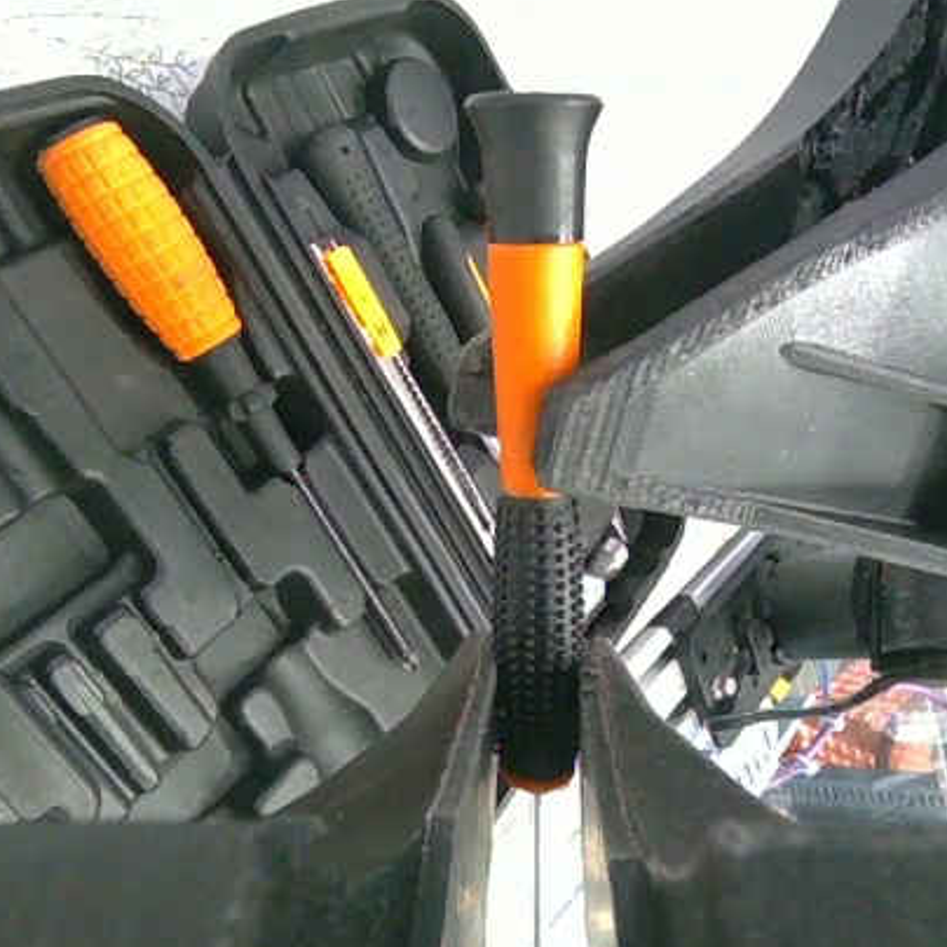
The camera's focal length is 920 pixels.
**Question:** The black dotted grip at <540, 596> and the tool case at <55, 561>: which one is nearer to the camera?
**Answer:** the black dotted grip

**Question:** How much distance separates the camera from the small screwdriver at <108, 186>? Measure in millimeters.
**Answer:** 234 mm

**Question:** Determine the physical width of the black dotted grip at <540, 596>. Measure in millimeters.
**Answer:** 11 mm

